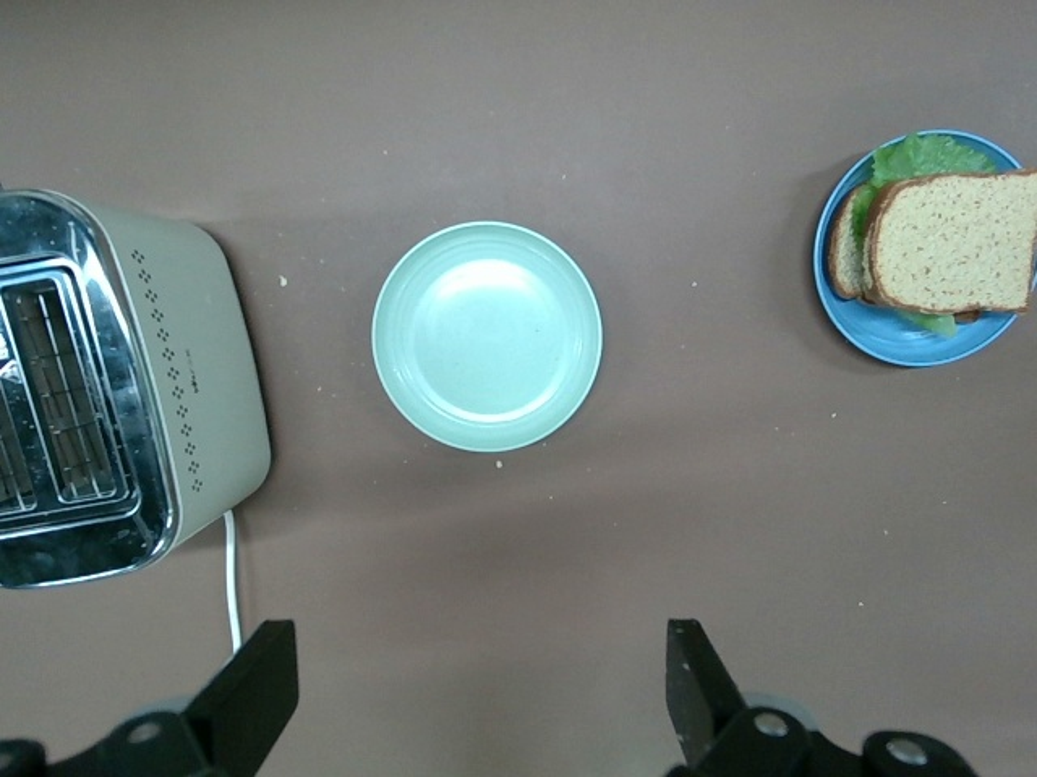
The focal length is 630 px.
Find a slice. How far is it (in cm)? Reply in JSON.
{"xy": [951, 238], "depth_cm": 49.7}
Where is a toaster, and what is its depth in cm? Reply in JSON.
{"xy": [135, 437], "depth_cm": 39.2}
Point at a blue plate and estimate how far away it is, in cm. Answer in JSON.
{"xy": [488, 319], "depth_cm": 55.7}
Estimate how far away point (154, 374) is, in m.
0.401
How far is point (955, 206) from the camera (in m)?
0.491
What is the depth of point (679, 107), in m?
0.536
